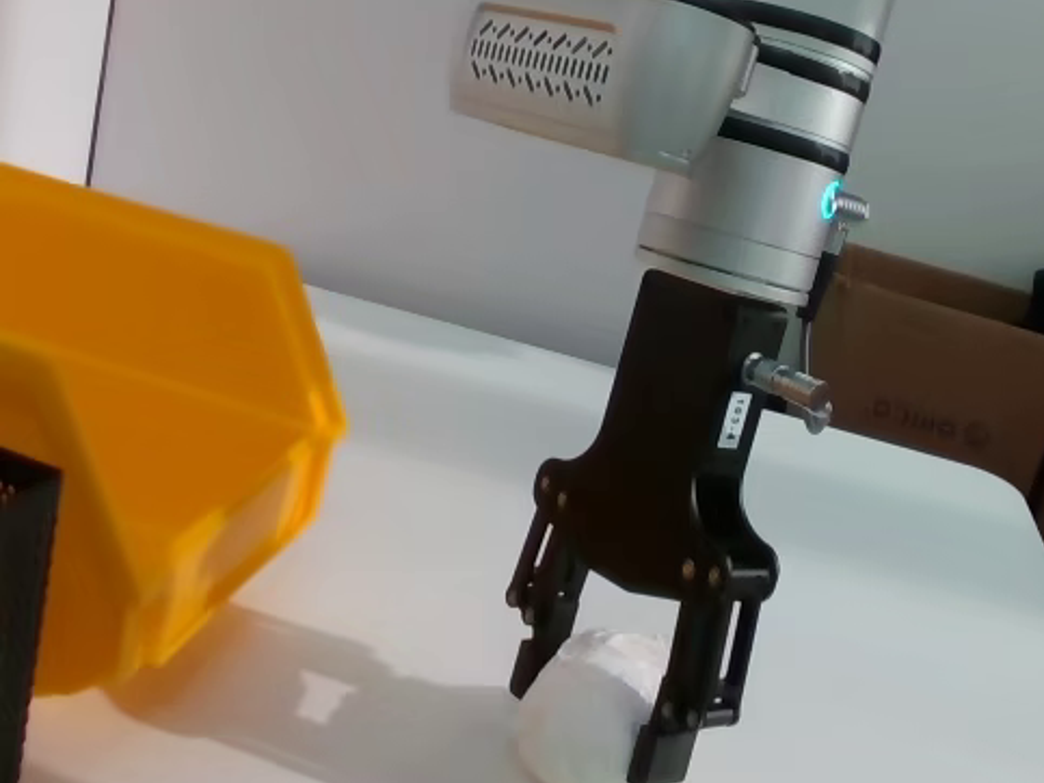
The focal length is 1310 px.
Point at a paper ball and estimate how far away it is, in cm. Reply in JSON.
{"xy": [589, 730], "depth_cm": 40.6}
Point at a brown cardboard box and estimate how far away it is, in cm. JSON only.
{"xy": [952, 386], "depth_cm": 270.8}
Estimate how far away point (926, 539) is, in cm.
68.3
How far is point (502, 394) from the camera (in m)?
0.716
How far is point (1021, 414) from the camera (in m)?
2.675
